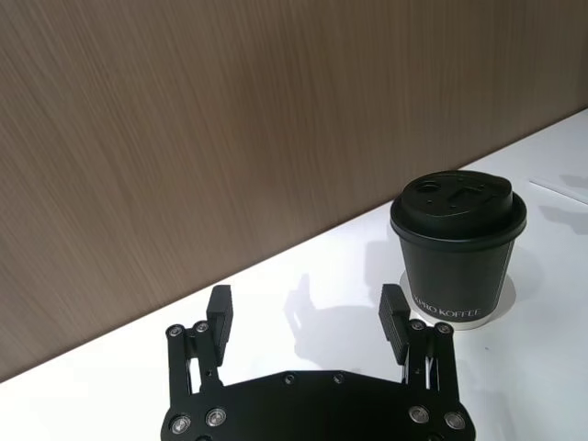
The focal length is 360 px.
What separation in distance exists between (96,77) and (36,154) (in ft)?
0.25

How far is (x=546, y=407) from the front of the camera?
0.22 meters

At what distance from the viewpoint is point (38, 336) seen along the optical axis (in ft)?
1.12

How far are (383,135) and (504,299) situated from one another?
22.6 cm

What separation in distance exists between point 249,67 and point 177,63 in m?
0.06

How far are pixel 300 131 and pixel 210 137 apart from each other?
0.10 m

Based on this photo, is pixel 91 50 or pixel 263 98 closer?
pixel 91 50

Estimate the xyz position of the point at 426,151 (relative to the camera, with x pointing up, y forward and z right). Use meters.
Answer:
(0.094, 0.475, 0.176)

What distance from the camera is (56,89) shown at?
0.27 metres

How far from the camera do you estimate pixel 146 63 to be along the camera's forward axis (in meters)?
0.29

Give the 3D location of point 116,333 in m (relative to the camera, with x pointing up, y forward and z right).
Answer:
(-0.116, 0.372, -0.183)

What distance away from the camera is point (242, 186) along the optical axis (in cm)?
37.5

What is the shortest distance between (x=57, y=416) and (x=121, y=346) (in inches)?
2.90

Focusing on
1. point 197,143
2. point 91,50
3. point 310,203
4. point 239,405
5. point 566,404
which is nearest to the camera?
point 239,405

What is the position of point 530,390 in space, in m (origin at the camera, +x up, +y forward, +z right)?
(-0.109, 0.232, 0.154)

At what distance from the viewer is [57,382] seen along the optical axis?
0.33 meters

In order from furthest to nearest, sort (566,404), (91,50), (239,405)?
(91,50) > (566,404) > (239,405)

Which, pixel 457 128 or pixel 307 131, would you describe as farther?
pixel 457 128

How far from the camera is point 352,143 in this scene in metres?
0.42

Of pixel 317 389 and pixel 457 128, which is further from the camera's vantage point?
pixel 457 128

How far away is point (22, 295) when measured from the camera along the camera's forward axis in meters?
0.32

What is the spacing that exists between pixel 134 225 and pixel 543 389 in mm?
346

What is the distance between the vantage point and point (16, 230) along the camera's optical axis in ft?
0.97
